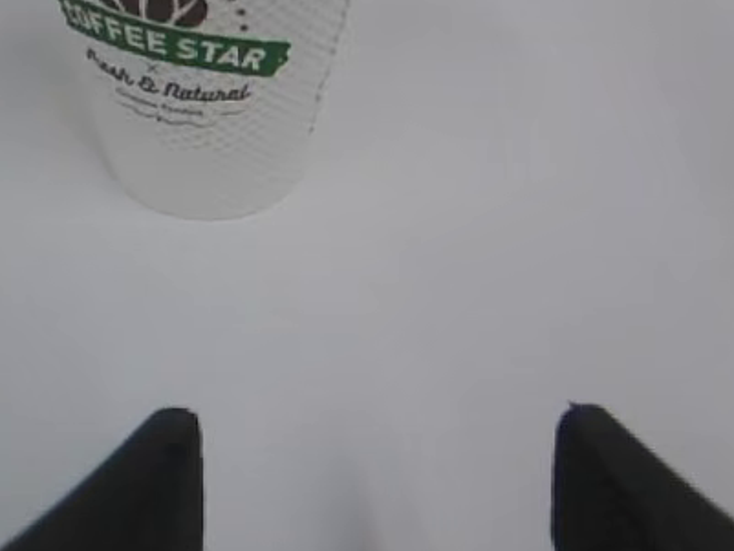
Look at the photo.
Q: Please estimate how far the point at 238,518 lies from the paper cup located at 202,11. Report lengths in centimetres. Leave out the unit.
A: 10.8
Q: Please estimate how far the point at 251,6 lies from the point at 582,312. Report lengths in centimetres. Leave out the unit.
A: 12.0
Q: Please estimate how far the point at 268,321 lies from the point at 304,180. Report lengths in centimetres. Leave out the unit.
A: 5.4
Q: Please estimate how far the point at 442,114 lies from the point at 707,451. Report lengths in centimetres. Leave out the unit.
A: 13.3
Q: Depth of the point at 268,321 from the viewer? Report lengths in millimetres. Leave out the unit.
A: 229
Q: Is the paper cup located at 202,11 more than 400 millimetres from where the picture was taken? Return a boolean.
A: False
